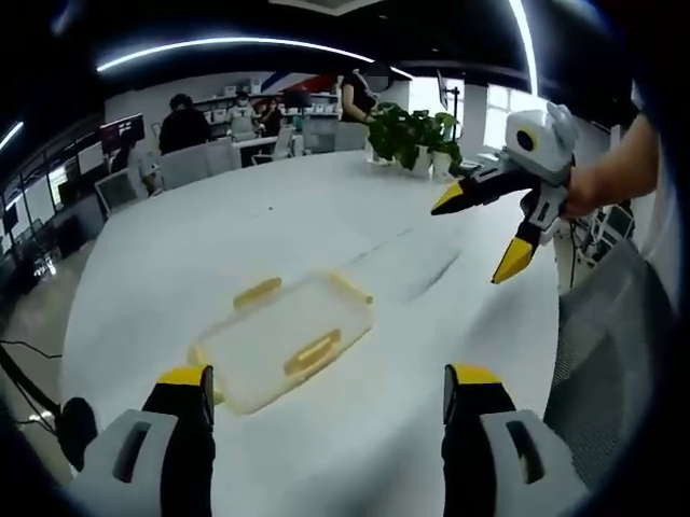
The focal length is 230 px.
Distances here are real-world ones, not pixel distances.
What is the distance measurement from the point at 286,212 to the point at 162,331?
0.34m

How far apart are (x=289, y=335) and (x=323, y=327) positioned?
3.6 centimetres

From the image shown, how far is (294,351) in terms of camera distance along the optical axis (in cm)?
20.3

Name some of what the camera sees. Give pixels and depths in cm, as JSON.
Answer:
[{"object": "white table", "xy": [271, 227], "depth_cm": 41.5}]

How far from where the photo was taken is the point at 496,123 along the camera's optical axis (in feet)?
12.71

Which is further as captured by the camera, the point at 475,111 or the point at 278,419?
the point at 475,111

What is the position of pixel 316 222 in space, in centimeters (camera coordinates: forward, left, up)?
(43.4, 4.4, 7.4)

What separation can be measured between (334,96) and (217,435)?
5.72m

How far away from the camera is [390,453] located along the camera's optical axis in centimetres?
12.2

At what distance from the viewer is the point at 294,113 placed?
3.73 metres

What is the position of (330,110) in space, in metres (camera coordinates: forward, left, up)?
(4.418, 0.209, 3.453)

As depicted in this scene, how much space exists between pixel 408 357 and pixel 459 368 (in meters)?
0.11

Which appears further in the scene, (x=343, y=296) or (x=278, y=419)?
(x=343, y=296)

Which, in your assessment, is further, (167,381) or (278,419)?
(278,419)

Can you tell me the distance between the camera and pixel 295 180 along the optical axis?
70.0 cm

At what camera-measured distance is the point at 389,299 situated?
26.4cm

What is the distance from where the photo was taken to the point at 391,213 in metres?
0.48

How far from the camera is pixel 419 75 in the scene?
4270 millimetres
